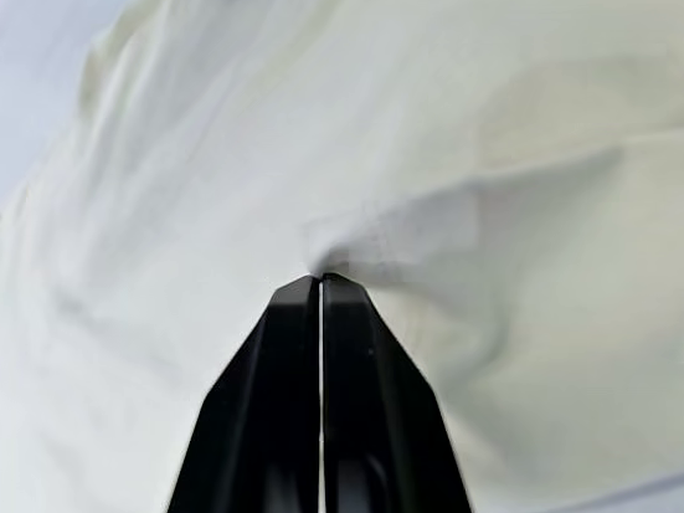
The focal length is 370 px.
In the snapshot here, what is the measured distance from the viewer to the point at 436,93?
0.387ft

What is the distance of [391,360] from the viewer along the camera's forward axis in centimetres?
6.3

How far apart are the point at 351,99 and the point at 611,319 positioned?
105 mm

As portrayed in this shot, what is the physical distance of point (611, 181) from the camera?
3.70 inches

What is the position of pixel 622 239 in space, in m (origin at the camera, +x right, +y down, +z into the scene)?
(0.069, -0.004, 0.092)

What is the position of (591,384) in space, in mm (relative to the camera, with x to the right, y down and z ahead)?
(61, 31, 90)

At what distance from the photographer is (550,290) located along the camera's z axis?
9.7 cm

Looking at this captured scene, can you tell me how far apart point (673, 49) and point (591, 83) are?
0.02 metres

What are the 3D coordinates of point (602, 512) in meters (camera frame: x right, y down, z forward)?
(0.063, 0.061, 0.086)

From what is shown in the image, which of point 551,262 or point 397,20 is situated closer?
point 551,262

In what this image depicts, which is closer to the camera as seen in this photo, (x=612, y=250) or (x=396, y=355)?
(x=396, y=355)

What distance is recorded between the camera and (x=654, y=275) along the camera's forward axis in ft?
0.29

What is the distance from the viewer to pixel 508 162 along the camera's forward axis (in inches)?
4.01

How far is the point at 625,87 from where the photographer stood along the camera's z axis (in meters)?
0.10

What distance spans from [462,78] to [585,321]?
7.7cm

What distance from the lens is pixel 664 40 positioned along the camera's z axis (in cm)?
10.0

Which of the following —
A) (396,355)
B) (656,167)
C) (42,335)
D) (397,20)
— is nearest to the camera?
(396,355)

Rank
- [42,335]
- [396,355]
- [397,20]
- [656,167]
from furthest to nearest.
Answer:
1. [42,335]
2. [397,20]
3. [656,167]
4. [396,355]

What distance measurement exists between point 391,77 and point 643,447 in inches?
4.93

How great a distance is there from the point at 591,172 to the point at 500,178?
2.1 centimetres

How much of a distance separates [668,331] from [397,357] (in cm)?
6.9

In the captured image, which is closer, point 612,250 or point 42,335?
point 612,250

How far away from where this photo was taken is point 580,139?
9.7cm
